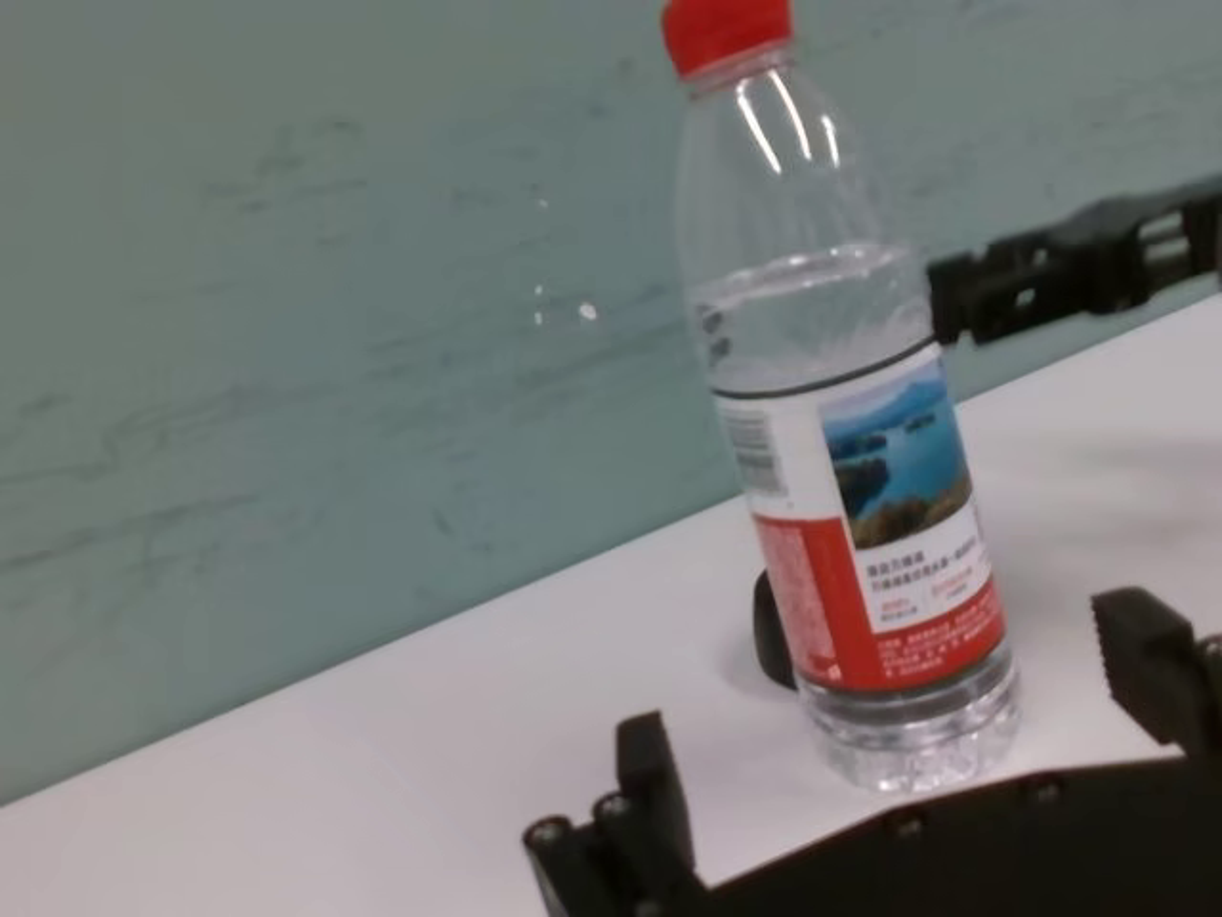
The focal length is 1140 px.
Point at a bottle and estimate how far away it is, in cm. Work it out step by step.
Pixel: (808, 295)
Edges: (720, 413), (939, 362)
Size in pixels = sqrt((939 - 720)**2 + (413 - 362)**2) = 225 px
Physical size ~ 5.9 cm
Distance from the camera = focal length * physical size / size in pixels = 1140 * 5.9 / 225 = 29.9 cm
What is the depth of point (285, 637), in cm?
55.8
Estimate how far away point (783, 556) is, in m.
0.320
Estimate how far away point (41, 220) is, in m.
0.491
